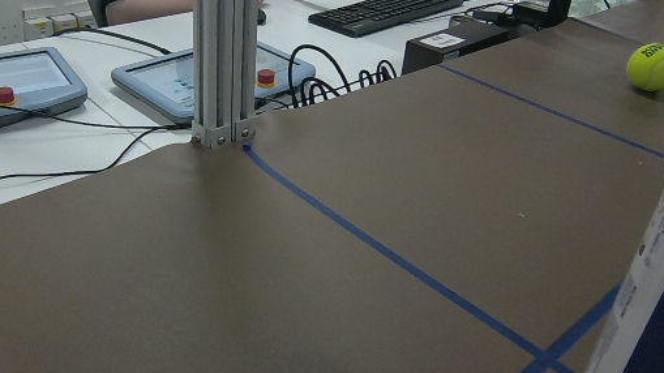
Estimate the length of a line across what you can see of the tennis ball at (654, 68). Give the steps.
True span ~ 6.6 cm
Edges: (654, 43), (654, 90)
Span in the image = 90 - 43 = 47 px
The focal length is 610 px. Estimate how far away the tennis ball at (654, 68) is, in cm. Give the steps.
Depth = focal length * true span / span in the image = 610 * 6.6 / 47 = 85.7 cm
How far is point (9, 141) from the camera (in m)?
0.84
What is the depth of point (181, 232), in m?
0.53
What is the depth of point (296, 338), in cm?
43.1
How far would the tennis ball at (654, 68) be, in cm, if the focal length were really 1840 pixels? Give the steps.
Depth = focal length * true span / span in the image = 1840 * 6.6 / 47 = 258.4 cm
